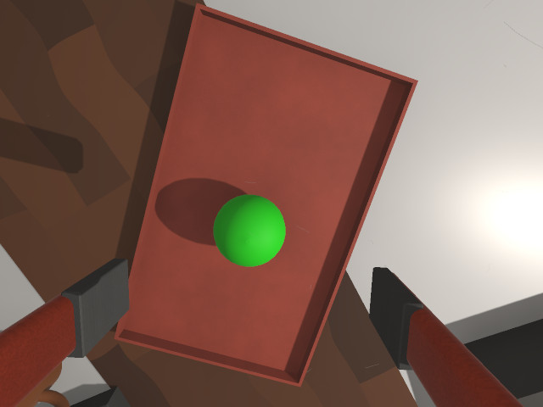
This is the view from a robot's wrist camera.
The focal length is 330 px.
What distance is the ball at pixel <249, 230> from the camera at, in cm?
23.0 centimeters
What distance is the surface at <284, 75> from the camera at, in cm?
26.3 centimeters
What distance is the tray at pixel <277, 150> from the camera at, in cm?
27.5 centimeters
